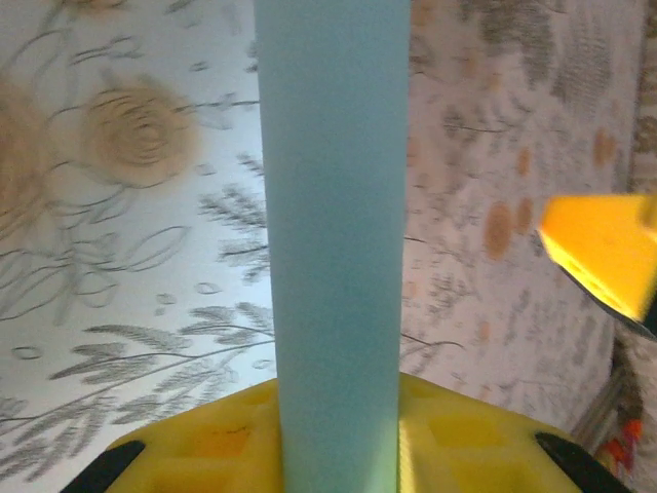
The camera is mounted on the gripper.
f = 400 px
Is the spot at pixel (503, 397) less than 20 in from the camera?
Yes
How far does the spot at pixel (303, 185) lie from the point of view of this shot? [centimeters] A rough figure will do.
6 cm
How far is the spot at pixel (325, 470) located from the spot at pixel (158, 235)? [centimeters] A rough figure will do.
8 cm
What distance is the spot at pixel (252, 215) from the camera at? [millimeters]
135 mm
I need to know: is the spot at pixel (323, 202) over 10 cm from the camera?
No
